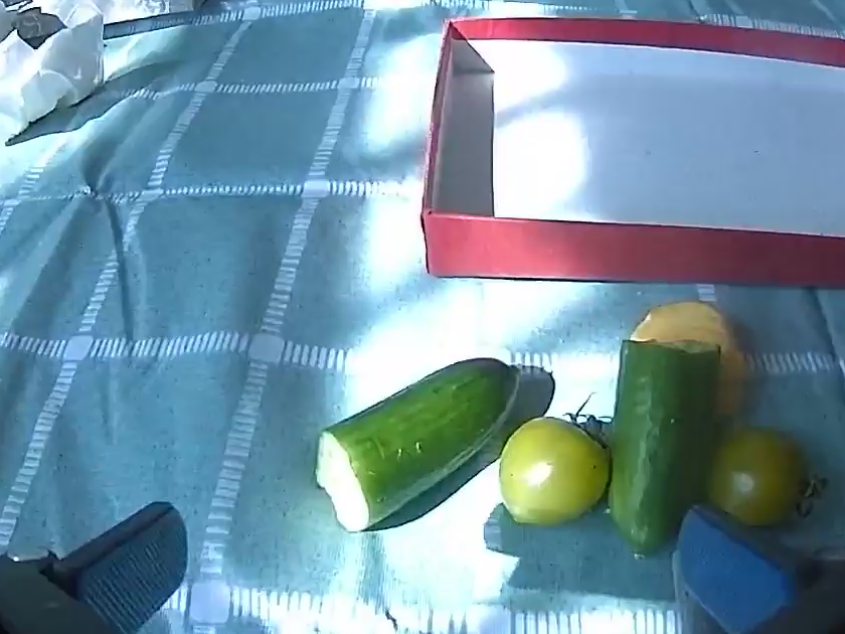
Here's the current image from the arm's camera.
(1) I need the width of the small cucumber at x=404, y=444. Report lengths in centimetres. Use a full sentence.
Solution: To grasp the small cucumber at x=404, y=444, the gripper must open about 3.1 centimetres.
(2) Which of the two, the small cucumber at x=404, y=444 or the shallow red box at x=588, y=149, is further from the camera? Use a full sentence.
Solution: For the small cucumber at x=404, y=444 versus the shallow red box at x=588, y=149, the deeper object is the shallow red box.
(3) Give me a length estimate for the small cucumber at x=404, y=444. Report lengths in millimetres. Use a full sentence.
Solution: The longest measurement of the small cucumber at x=404, y=444 is around 73 millimetres.
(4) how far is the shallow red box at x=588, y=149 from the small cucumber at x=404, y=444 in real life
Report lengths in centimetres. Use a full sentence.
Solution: From the small cucumber at x=404, y=444 to the shallow red box at x=588, y=149 it is 21.0 centimetres.
